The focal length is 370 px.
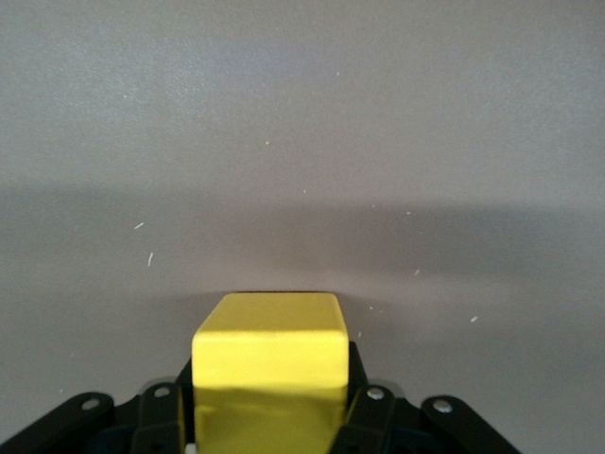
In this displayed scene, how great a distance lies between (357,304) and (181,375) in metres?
0.08

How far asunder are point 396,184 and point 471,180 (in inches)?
1.23

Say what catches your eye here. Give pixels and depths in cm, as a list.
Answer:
- block (267,364): 11.3 cm

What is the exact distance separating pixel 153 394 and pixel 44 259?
94 millimetres

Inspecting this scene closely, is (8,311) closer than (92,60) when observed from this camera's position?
No

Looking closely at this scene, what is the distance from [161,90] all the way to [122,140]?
2.7cm

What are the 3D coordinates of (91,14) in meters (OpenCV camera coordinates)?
(-0.084, -0.084, 0.143)

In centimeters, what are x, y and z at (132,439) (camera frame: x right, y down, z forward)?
(-4.2, 5.2, 8.9)

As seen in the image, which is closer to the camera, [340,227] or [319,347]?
[319,347]

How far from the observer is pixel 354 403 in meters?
0.11

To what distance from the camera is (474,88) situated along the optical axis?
14.5 cm

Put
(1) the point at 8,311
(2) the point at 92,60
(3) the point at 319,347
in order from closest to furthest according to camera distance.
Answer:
(3) the point at 319,347 → (2) the point at 92,60 → (1) the point at 8,311

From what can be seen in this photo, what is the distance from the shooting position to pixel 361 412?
0.10m

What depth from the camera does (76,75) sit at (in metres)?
0.15

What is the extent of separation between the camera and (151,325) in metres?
0.17

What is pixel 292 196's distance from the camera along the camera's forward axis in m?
0.15

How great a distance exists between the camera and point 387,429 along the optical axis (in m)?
0.10

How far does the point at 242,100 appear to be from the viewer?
0.485 ft
